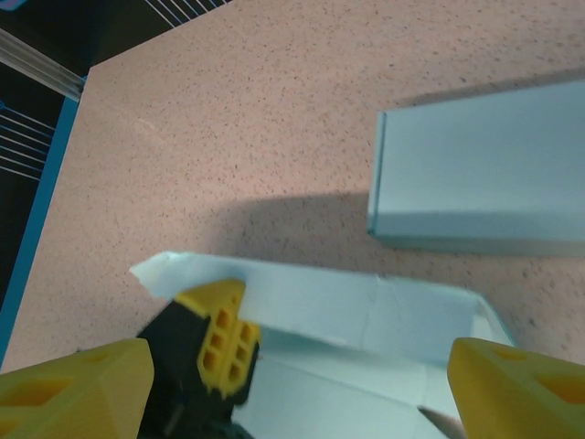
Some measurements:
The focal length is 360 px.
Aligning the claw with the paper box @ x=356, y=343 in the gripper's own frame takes 3 cm to the right and 5 cm down.
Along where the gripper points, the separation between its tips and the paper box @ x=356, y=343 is 6 cm.
